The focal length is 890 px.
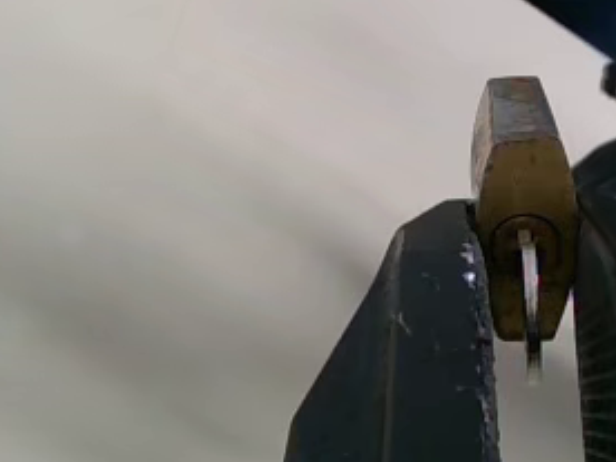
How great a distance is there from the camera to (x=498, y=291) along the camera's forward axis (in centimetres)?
9.7

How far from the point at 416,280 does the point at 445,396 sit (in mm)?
15

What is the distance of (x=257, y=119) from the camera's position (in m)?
0.320

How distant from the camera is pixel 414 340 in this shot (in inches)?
2.79

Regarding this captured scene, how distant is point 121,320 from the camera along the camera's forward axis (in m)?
0.224

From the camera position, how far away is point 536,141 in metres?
0.094

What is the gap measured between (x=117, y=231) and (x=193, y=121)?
0.068m

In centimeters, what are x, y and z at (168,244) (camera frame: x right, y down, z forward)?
(-3.7, 0.3, 25.2)

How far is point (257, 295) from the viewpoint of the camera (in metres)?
0.251

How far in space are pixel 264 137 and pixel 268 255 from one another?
61 millimetres

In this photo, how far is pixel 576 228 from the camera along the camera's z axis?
9.3 cm

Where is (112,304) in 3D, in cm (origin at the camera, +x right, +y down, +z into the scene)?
(-4.7, 1.8, 22.7)

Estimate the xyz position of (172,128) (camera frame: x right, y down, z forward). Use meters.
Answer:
(-0.043, -0.034, 0.294)

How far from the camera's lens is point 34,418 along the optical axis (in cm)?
19.6

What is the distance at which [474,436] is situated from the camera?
0.062 m

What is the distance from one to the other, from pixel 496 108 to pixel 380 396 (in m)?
0.051
